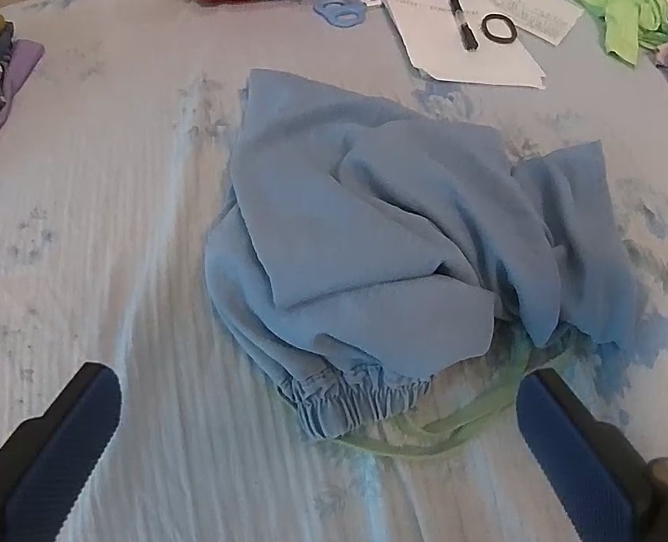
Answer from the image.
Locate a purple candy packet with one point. not found
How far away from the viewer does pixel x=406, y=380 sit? 27.2 centimetres
